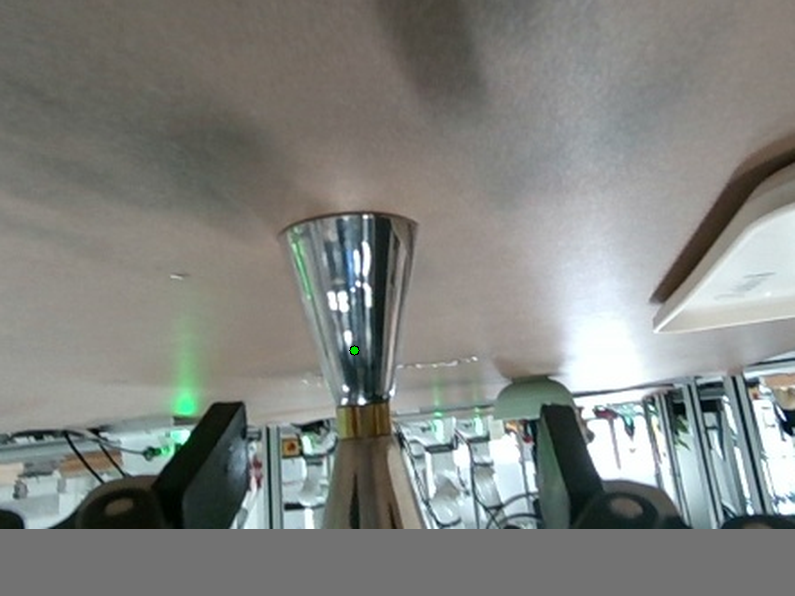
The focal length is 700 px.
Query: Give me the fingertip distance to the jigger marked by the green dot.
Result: About 0.036 meters.
